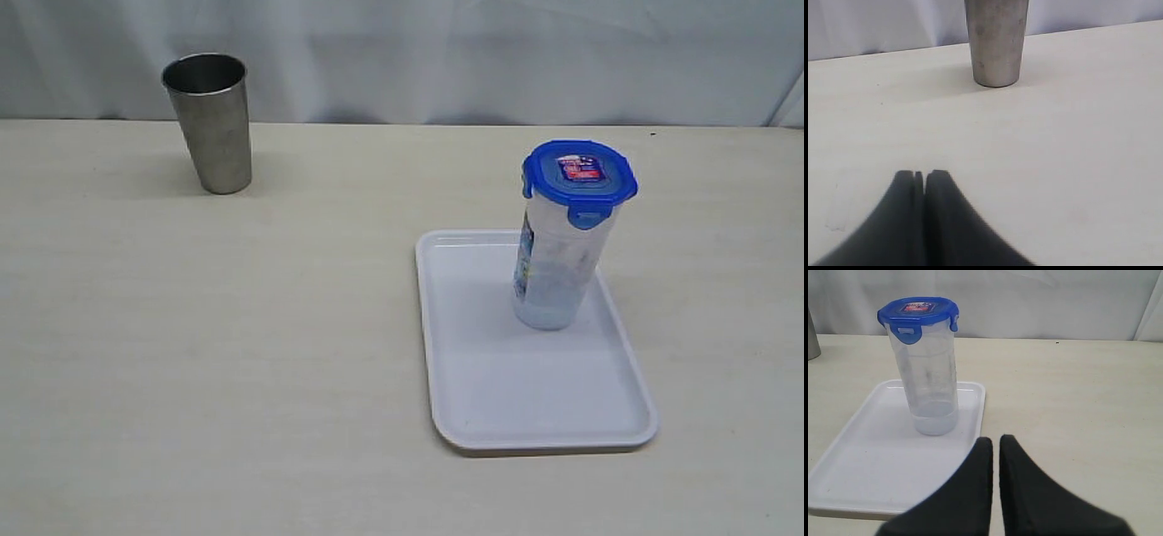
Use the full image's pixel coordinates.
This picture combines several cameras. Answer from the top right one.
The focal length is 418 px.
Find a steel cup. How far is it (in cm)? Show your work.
Location: (996, 22)
Endpoints: (966, 24), (1026, 24)
Size in pixels = 1026 - 966 = 60 px
Actual size: about 7.2 cm
Distance = focal length * actual size / size in pixels = 418 * 7.2 / 60 = 50.2 cm
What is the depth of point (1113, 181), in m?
0.382
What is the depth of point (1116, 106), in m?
0.483
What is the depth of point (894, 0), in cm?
64.5
